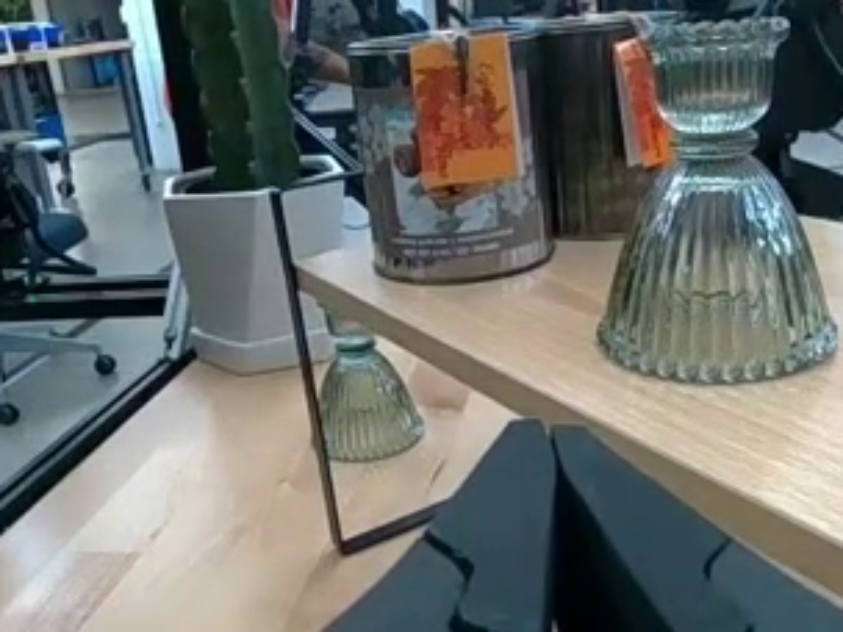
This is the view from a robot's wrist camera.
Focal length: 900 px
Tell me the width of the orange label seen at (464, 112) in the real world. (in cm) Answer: 3.4
